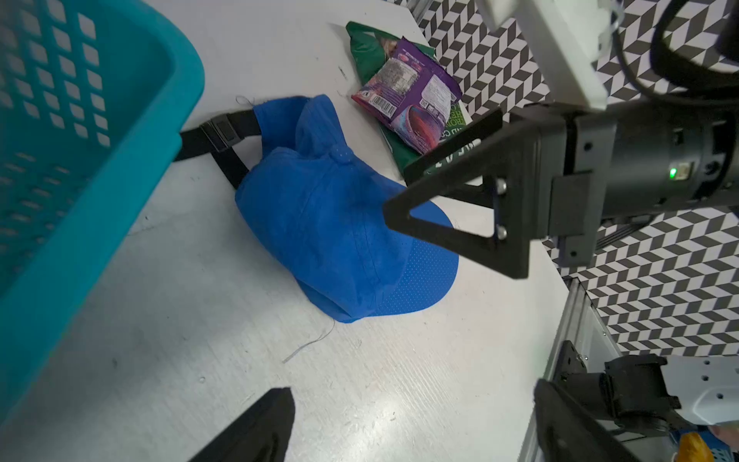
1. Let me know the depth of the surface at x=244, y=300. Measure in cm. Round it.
21 centimetres
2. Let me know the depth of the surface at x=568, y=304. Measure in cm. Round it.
59 centimetres
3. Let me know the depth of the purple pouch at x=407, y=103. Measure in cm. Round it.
37 centimetres
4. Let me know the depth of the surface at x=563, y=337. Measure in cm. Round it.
51 centimetres
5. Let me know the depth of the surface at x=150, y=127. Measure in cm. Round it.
12 centimetres
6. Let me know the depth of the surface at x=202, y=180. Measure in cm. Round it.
22 centimetres
